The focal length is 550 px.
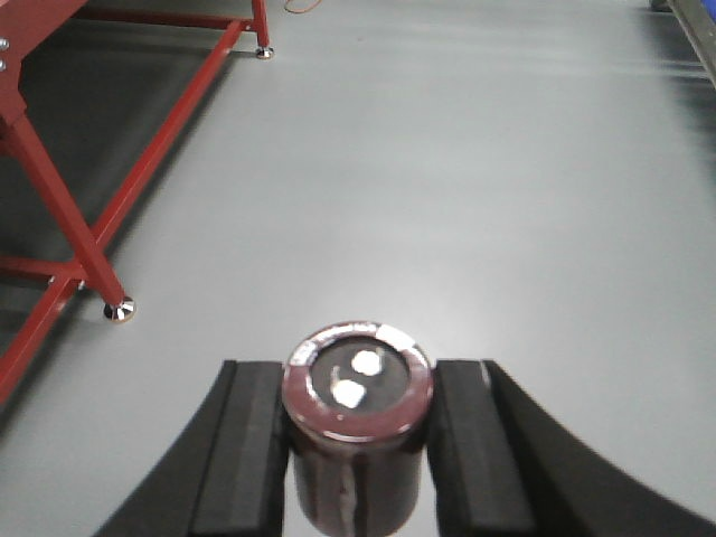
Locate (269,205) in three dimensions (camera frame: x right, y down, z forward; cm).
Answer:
(-27.5, -14.0, 172.5)

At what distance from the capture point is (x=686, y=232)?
160.3cm

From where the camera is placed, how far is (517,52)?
2.343 meters

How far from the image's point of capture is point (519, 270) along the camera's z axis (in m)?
1.518

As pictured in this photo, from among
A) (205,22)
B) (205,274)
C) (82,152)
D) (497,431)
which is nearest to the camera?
(497,431)

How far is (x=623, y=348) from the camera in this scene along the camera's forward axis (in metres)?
1.341

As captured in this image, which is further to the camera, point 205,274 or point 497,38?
point 497,38

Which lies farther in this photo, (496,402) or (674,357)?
(674,357)

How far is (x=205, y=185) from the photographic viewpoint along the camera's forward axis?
71.03 inches

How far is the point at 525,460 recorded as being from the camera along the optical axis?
10.6cm

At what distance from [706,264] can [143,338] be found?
4.914ft

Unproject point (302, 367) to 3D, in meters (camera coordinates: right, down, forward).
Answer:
(-0.018, 0.040, 0.186)

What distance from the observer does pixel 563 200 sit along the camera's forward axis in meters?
1.700

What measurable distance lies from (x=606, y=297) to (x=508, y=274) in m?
0.252

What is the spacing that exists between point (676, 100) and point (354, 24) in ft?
4.575

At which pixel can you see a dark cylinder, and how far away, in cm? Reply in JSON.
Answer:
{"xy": [356, 386], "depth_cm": 13.0}

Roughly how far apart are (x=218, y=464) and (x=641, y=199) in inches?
72.23

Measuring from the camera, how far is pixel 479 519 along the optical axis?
0.324 ft
